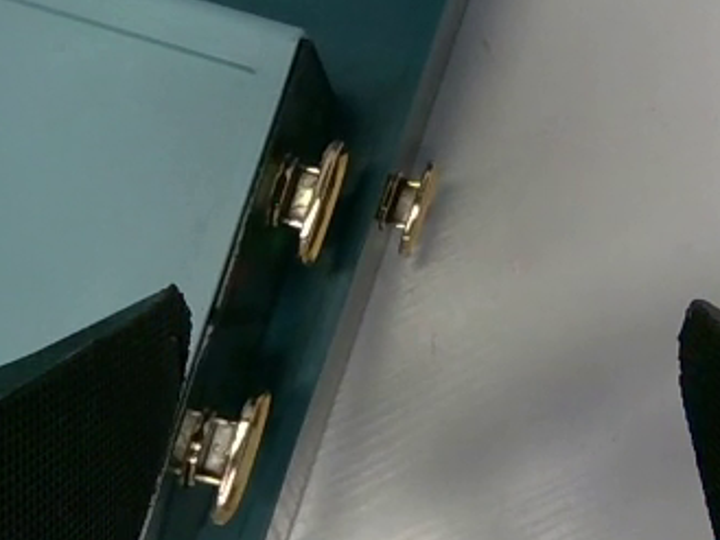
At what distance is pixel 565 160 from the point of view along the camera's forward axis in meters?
0.376

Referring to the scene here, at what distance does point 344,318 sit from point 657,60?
0.189m

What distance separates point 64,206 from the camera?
24.0 centimetres

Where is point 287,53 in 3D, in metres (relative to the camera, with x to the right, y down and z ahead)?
(-0.019, -0.059, 0.235)

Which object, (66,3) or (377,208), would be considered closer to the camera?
(66,3)

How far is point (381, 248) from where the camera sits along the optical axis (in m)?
0.367

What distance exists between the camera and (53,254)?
0.240 meters

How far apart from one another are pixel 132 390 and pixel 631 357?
0.928 ft

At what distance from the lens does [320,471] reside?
1.255 ft

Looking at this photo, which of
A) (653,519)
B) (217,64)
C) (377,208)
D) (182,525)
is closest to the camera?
(217,64)

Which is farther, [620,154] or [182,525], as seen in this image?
[620,154]

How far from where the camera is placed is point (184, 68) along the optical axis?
0.782 feet

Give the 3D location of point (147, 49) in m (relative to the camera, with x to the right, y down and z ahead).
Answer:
(-0.058, -0.061, 0.240)

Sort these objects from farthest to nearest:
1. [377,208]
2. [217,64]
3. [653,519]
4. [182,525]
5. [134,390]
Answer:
[653,519]
[377,208]
[182,525]
[217,64]
[134,390]

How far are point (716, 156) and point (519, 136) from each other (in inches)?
3.53

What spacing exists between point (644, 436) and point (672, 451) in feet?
0.046

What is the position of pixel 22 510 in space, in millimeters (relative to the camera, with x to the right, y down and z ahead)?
(-37, 27, 102)

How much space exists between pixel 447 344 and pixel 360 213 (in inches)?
3.92

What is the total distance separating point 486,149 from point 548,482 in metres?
0.149

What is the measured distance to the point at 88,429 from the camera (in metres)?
0.117

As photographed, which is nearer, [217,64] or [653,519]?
[217,64]

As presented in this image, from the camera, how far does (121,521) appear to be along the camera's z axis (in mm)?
130

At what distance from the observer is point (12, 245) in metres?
0.241
